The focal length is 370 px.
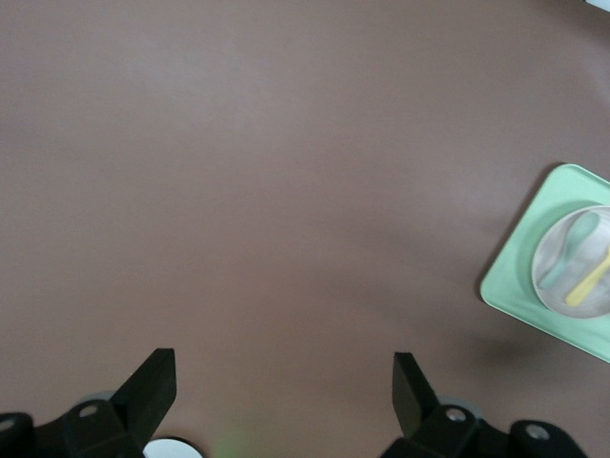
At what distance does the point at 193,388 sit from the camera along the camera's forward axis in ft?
2.20

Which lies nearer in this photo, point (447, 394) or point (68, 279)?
point (68, 279)

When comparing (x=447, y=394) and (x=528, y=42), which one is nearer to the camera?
(x=528, y=42)

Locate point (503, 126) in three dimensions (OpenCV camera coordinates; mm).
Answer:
(310, -169, 581)

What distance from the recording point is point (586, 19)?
1.804 feet

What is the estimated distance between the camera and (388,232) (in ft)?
2.02

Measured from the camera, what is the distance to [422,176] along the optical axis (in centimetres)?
59.6

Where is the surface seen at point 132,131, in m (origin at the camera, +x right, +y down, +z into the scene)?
(-0.273, -0.159, 0.574)

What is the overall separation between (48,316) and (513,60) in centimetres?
87.1

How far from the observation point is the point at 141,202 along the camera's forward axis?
1.960ft

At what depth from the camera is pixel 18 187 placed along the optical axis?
0.59 m

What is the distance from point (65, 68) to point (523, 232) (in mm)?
771

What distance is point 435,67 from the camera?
561 mm

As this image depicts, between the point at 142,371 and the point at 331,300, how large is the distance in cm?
52.2

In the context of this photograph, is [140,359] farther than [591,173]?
Yes

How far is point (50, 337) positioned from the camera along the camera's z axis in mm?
644

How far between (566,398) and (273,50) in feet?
2.64

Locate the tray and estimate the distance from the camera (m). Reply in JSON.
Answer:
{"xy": [519, 285], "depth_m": 0.634}
